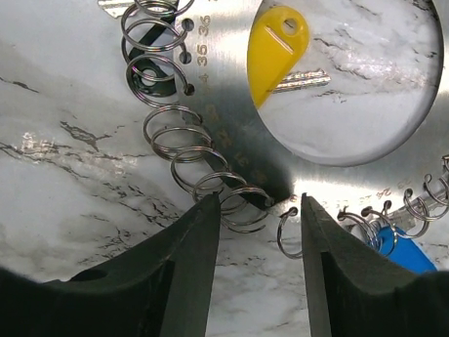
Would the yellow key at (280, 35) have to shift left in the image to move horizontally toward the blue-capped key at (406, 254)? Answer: No.
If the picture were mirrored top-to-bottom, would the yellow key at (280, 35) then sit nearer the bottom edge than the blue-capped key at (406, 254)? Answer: Yes.
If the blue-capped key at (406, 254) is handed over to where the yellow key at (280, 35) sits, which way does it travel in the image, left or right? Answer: Left.
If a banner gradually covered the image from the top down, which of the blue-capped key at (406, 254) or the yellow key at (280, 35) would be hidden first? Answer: The yellow key.
